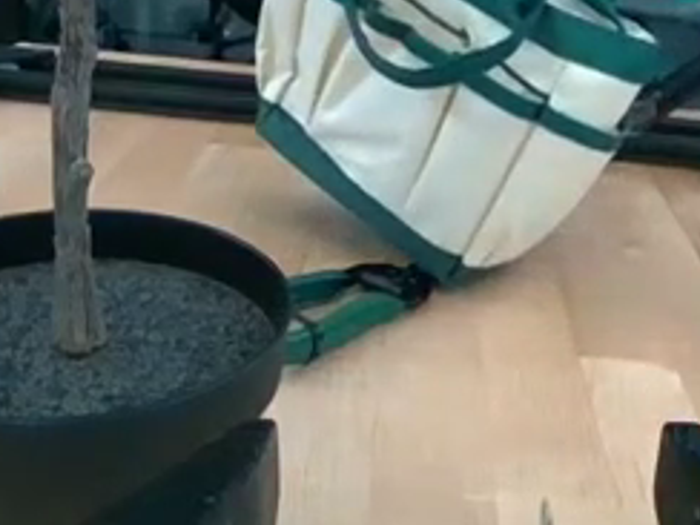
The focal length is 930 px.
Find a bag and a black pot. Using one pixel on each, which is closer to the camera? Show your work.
Bag: at (457, 70), depth ≈ 45.1 cm
Black pot: at (10, 480), depth ≈ 21.9 cm
Depths: 21.9 < 45.1
Closer: black pot
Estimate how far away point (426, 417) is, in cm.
40.3
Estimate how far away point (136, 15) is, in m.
2.99
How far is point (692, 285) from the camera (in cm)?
54.3
